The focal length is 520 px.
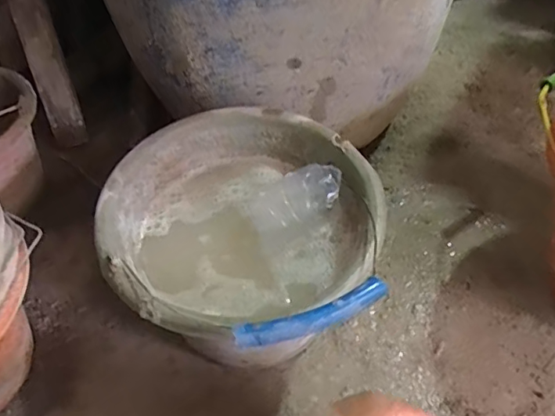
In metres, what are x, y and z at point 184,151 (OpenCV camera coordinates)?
(-0.110, -0.067, 0.619)

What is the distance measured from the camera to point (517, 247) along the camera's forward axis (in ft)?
2.288

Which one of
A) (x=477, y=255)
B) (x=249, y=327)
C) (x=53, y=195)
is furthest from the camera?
(x=53, y=195)

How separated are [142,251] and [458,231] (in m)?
0.424

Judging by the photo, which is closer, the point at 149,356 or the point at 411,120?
the point at 149,356

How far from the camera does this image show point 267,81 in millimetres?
602

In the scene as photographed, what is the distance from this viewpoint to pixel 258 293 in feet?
1.724

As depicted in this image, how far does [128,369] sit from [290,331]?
31.8 centimetres

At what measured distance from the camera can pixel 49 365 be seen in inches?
23.87

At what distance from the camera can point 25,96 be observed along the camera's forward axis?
0.700 m

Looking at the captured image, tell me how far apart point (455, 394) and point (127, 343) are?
15.22 inches

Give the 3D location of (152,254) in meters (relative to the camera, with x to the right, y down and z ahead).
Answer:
(-0.136, 0.050, 0.567)

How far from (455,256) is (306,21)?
1.188 ft

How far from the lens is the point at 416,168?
2.623ft

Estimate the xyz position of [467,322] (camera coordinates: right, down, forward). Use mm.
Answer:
(229, 137, 632)

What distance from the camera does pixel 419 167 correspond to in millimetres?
801

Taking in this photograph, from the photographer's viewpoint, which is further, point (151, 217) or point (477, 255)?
point (477, 255)

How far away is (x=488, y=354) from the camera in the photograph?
60.2 centimetres

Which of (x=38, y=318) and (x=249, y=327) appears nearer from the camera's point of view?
(x=249, y=327)

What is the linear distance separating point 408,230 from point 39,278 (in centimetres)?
50.8

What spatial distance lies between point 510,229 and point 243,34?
0.443 m

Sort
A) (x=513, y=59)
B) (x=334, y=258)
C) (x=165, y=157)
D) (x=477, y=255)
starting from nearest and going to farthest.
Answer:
(x=334, y=258) → (x=165, y=157) → (x=477, y=255) → (x=513, y=59)

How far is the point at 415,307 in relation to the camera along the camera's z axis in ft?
2.117
